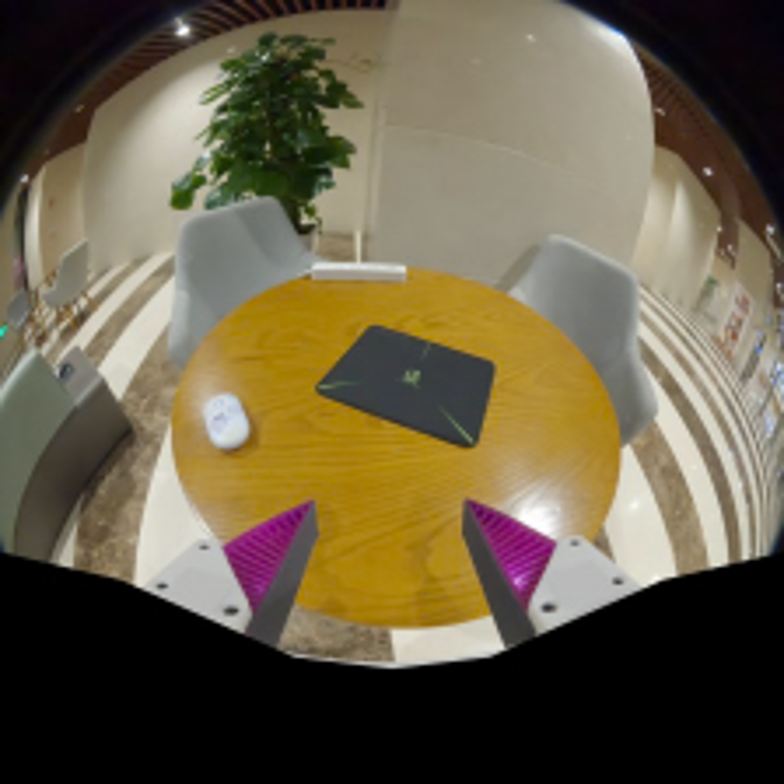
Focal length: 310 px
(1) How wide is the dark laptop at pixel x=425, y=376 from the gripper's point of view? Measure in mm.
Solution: 239 mm
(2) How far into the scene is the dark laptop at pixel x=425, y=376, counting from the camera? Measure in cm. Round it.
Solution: 49 cm
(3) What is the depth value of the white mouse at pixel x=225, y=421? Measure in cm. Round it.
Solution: 36 cm
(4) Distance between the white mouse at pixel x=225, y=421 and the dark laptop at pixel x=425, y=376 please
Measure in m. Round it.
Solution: 0.31 m
